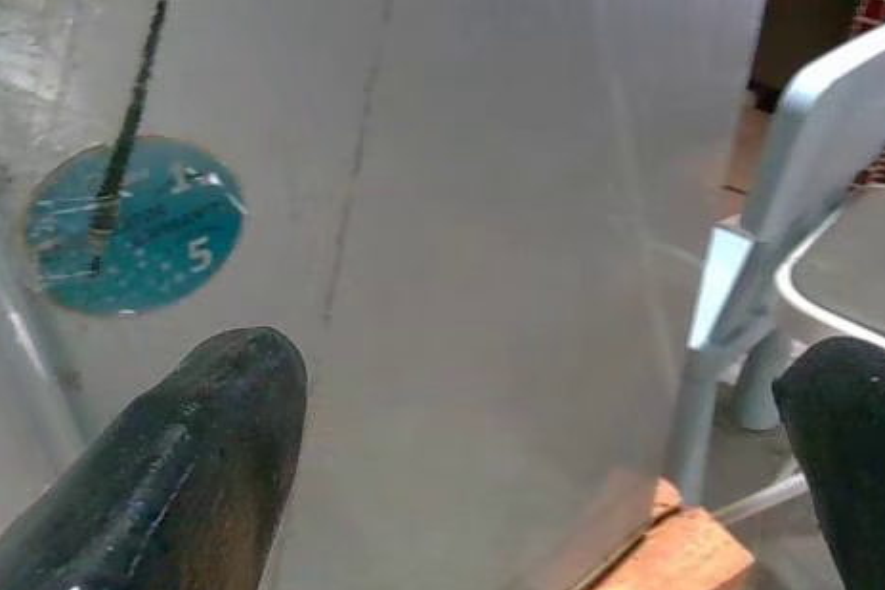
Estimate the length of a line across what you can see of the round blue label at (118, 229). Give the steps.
Physical span ≈ 7.1 cm
Opposite edges: (30, 251), (242, 199)
Span in pixels = sqrt((242 - 30)^2 + (251 - 199)^2) = 218 px
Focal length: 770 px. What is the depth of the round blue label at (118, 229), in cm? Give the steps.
Depth = focal length * physical span / span in pixels = 770 * 7.1 / 218 = 25.1 cm
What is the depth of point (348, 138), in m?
0.303
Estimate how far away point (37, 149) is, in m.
0.231
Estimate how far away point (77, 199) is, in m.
0.245
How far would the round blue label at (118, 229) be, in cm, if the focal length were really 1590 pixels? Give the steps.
Depth = focal length * physical span / span in pixels = 1590 * 7.1 / 218 = 51.8 cm
